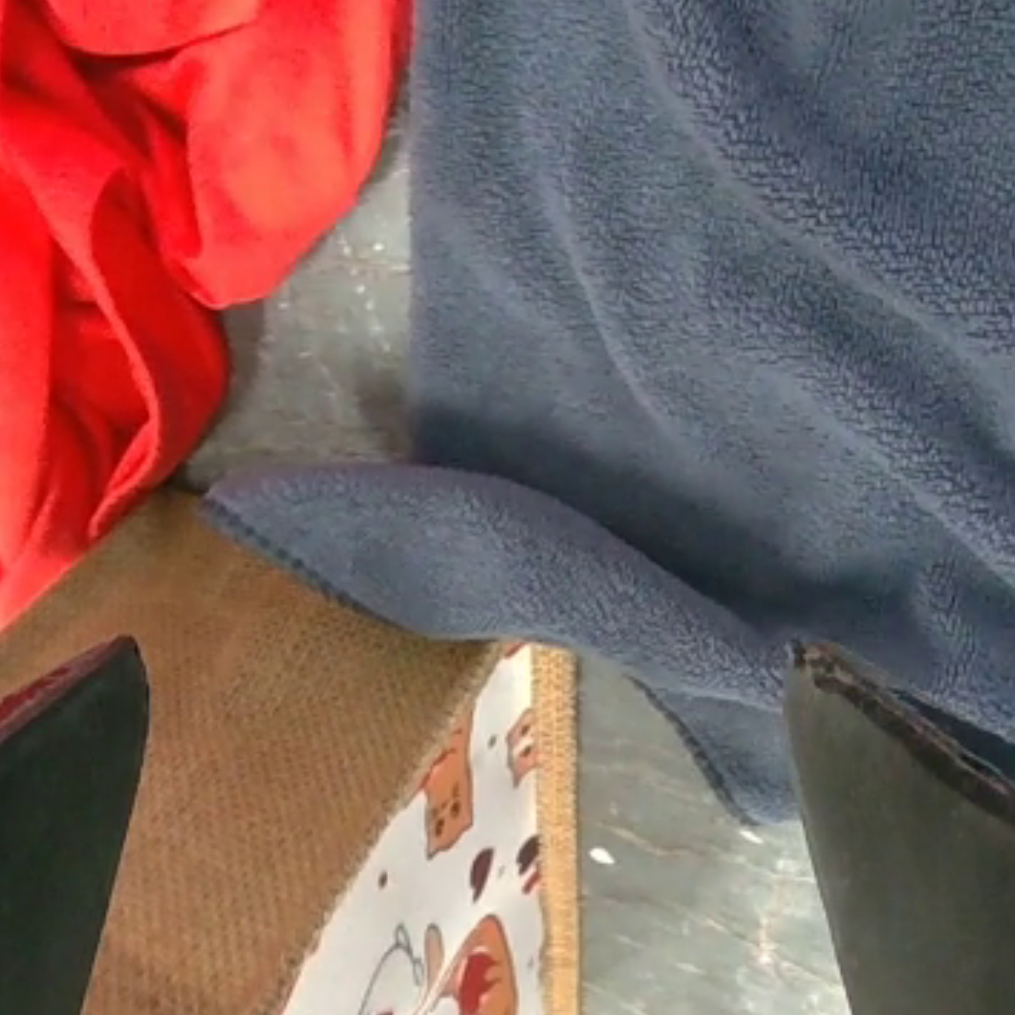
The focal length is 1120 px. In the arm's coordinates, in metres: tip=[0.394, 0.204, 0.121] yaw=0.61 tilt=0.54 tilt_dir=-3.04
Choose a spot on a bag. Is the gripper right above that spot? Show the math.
Bag: pixel (336, 979)
Where the gripper would land: (709, 360)
Error right in the image ≈ -0.035 m
Error up in the image ≈ -0.106 m
Image right, in the arm's axes = (cos(yaw), sin(yaw)) = (cos(0.61), sin(0.61)) = (0.820, 0.573)
Image up, in the arm's axes = (-sin(yaw), cos(yaw)) = (-0.573, 0.820)
Move = error right · image right + error up · image up = -0.035 · (0.820, 0.573) + (-0.106) · (-0.573, 0.820) = (0.032, -0.107) m
Target = tip + move = (0.394, 0.204) + (0.032, -0.107) = (0.426, 0.097) m
Length of the move = √(0.032² + (-0.107)²) = 0.112 m
Lined up (within 0.02 m)? 0.112 ≥ 0.02, so no
